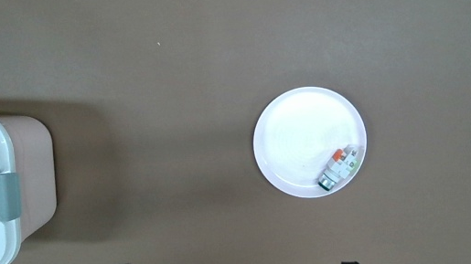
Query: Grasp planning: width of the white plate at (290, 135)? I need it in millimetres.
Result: About 186mm.
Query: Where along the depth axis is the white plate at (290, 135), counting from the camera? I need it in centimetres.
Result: About 59.5cm.
